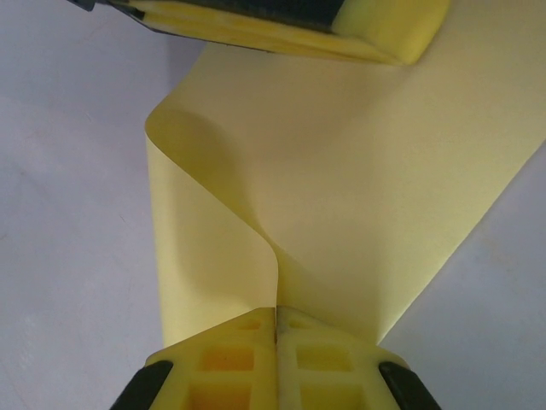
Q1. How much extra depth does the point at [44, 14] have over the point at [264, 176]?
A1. 70 mm

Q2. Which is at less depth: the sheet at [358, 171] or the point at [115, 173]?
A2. the sheet at [358, 171]

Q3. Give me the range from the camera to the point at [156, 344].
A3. 121 mm

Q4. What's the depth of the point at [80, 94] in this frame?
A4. 152 mm

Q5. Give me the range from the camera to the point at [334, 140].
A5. 91 mm

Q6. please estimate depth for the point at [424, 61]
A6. 81 mm

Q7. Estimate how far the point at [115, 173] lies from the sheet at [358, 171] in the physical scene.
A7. 100 mm

